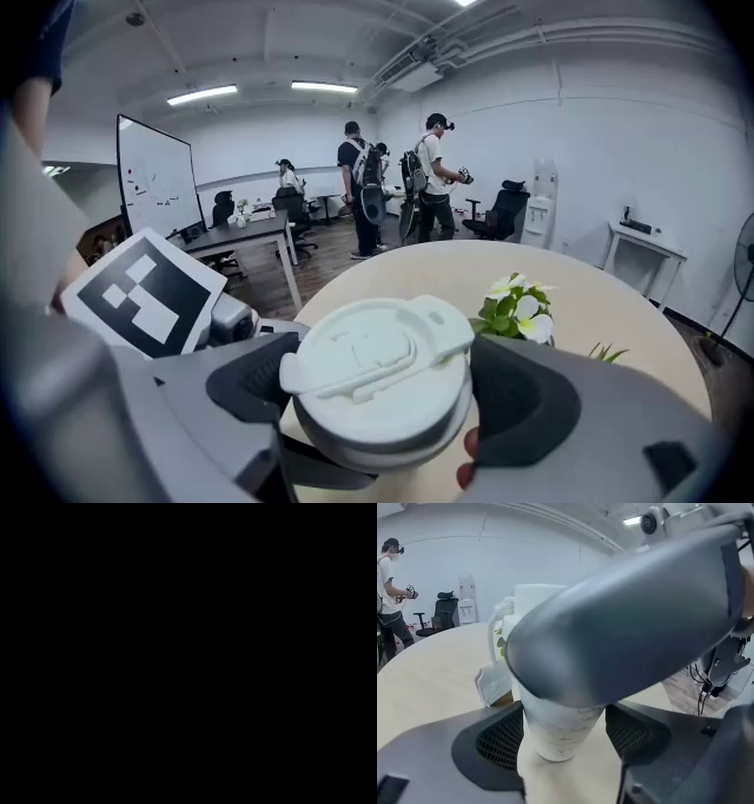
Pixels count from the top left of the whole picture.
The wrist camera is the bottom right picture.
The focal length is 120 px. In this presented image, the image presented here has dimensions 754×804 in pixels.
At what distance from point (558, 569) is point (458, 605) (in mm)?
2226

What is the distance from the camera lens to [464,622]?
5.671 ft

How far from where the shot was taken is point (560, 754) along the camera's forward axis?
10.4cm

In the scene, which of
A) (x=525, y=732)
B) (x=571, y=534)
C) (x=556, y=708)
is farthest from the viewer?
(x=571, y=534)

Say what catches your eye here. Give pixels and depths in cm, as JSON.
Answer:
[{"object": "bottle", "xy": [549, 742], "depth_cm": 9.0}]

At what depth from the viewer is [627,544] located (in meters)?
2.562

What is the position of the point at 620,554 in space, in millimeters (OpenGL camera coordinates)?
(1763, 3171, -2889)

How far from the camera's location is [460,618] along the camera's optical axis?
166.6 cm

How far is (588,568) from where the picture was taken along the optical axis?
282.6cm

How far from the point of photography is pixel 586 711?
67 millimetres

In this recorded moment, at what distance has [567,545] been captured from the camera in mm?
2244

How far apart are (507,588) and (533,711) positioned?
2618mm

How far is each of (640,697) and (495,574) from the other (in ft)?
8.800

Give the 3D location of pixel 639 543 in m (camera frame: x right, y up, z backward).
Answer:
(2.161, 3.166, -2.317)

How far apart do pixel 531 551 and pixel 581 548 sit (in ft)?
4.647

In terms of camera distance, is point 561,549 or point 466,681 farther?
point 561,549

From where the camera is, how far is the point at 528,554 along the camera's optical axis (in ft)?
6.313

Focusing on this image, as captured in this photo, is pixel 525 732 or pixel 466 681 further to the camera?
pixel 466 681
